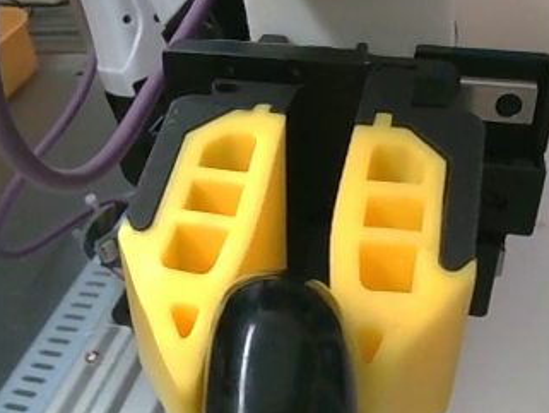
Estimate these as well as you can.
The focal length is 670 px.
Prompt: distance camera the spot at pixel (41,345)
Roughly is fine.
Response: ~0.47 meters.

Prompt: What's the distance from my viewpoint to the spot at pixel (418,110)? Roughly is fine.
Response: ~0.14 meters.

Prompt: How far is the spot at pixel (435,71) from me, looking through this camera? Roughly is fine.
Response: ~0.15 meters.

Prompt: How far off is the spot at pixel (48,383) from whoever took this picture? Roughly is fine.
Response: ~0.44 meters.

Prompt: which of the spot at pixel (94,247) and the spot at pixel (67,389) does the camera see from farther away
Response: The spot at pixel (94,247).

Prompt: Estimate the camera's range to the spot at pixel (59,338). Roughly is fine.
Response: ~0.47 meters.

